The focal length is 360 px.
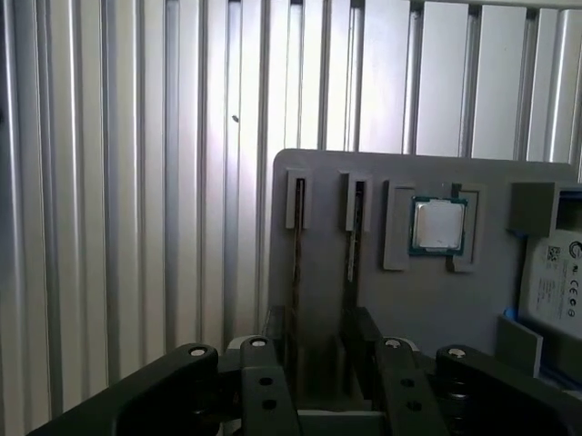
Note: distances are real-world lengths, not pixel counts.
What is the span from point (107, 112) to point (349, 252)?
0.183m

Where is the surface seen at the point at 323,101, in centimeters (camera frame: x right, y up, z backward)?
(2.1, 8.0, -23.7)

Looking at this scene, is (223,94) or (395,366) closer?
(395,366)

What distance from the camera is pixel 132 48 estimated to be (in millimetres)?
230

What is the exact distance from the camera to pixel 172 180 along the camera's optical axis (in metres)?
0.239

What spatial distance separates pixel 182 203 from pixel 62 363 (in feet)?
0.464

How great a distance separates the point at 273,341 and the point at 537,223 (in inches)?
7.31

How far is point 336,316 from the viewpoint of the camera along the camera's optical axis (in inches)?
9.56

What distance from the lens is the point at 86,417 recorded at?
0.076 meters

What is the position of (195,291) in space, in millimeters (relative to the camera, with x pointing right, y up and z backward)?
(-66, -47, -246)

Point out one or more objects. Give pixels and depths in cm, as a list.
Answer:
- square silver processor [439, 223]: 22.9 cm
- grey parts tray [317, 181]: 23.3 cm
- hard drive [552, 281]: 21.5 cm

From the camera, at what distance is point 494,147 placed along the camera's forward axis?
0.244m

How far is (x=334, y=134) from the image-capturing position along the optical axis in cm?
23.9

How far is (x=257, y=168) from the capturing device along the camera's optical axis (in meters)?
0.240

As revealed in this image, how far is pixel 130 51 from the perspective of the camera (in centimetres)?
23.0

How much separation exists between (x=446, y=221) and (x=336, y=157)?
0.081m
